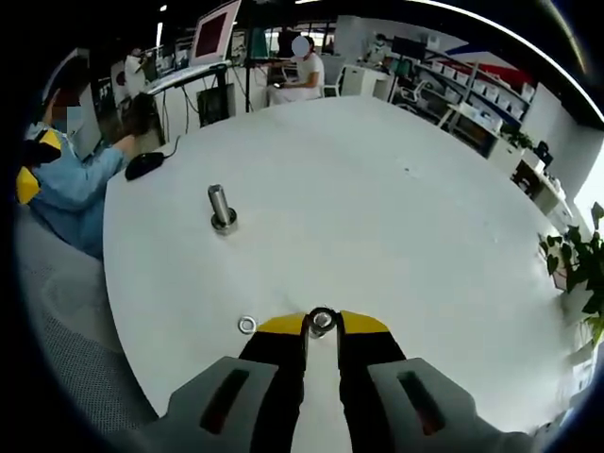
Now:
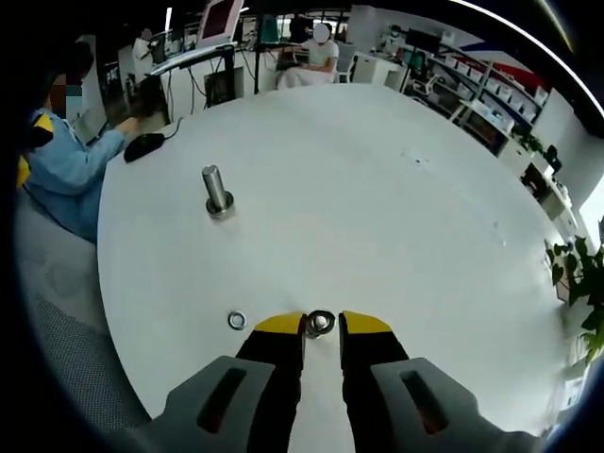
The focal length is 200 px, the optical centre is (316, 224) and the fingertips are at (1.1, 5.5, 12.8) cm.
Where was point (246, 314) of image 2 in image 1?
[255, 319]
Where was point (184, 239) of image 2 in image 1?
[191, 253]
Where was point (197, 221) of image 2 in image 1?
[202, 236]
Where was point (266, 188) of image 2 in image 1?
[266, 203]
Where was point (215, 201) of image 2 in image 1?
[220, 217]
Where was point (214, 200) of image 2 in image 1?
[219, 216]
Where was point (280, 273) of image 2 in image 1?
[283, 279]
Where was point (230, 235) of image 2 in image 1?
[234, 248]
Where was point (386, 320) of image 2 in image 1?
[383, 320]
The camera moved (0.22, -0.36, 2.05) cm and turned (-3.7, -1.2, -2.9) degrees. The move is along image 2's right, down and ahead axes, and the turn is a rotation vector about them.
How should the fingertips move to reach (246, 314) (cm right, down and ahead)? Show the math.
Match in image 1: (255, 319)
Lens distortion: significant, but it mostly cancels in the depth
Without the rotation = (255, 319) rotated by (3.7, 1.2, 2.9) degrees = (257, 300)
Parallax in y = 300 - 314 = -14 px
Pixels from centre = 300 - 224 = 76 px
Depth = (focal length * move down - pixels from centre * move ahead) / parallax = (200 * (-0.36) - 76 * 2.05) / (-14) = (-72 - 155.8) / (-14) = -227.8 / (-14) = 16.3 cm
Right of the camera: about -6.4 cm
Down from the camera: about 8.2 cm
From the fingertips = (right, down, depth) - fingertips = (-6.4, 8.2, 16.3) - (1.1, 5.5, 12.8) = (-7.5, 2.7, 3.5) cm
Between the fingers? no
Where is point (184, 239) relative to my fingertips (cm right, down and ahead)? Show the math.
Match in image 1: (191, 253)
Lens distortion: too large to triangulate
Depth: about 20.3 cm
Right of the camera: about -15.9 cm
Down from the camera: about 1.7 cm
From the fingertips = (right, down, depth) - fingertips = (-15.9, 1.7, 20.3) - (1.1, 5.5, 12.8) = (-17.0, -3.8, 7.5) cm
Between the fingers? no
